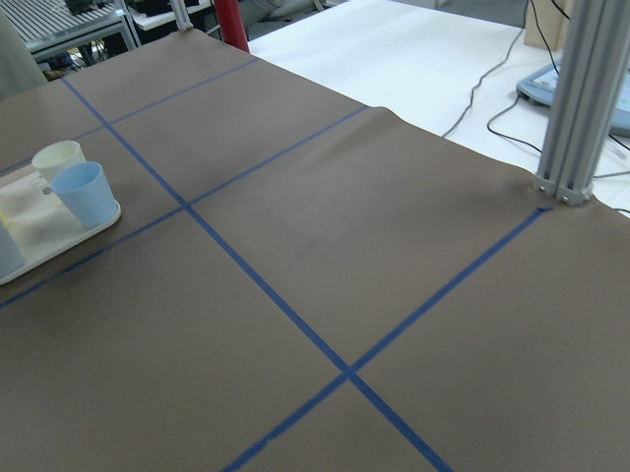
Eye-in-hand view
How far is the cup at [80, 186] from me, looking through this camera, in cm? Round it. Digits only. 71
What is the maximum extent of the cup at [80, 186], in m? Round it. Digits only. 0.10
